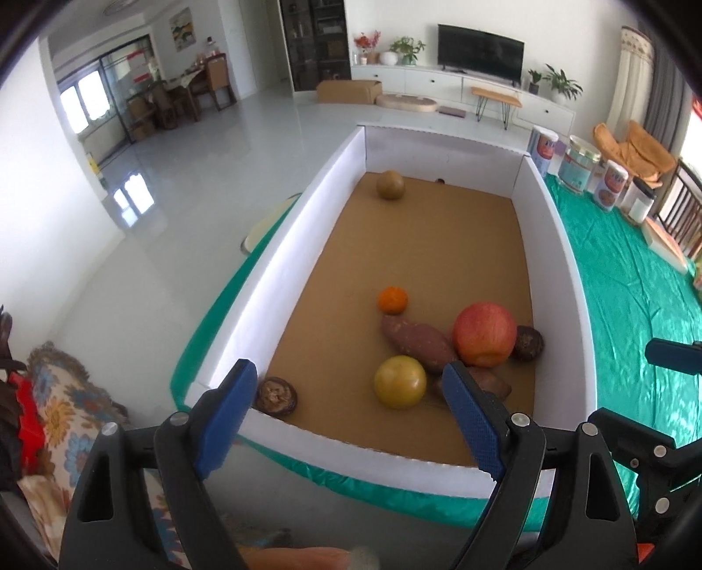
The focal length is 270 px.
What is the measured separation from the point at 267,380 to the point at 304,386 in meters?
0.04

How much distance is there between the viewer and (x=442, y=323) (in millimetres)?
280

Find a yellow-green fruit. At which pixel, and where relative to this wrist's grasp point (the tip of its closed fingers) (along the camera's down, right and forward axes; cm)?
[399, 382], offset (4.0, 4.3, 8.0)

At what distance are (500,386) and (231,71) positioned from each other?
4316 mm

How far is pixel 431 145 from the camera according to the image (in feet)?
1.27

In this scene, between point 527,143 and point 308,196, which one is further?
point 527,143

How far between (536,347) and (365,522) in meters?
0.45

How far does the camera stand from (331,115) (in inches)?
84.48

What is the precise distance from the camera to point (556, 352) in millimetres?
199

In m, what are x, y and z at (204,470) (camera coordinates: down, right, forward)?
(0.047, -0.038, 0.052)

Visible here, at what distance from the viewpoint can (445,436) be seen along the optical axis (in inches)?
8.32

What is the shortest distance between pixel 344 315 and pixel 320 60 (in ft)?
10.72

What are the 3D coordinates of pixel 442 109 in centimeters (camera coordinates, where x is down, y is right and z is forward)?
(-172.5, 90.7, 204.9)

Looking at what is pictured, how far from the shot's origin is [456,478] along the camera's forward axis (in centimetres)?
11.4

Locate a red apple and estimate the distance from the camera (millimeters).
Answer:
(485, 333), 213 millimeters

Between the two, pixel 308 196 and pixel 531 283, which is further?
pixel 531 283

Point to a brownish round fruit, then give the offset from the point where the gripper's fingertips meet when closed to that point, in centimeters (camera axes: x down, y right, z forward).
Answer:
[389,184], offset (-19.6, 6.5, 26.0)

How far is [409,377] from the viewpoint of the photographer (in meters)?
0.21

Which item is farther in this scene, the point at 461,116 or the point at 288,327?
the point at 461,116

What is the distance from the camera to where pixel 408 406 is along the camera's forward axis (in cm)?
21.5

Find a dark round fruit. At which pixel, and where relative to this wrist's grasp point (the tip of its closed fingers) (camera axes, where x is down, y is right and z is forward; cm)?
(529,343), offset (2.0, 18.8, 10.0)

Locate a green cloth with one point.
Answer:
[636,281]

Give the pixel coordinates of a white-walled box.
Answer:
(281, 272)
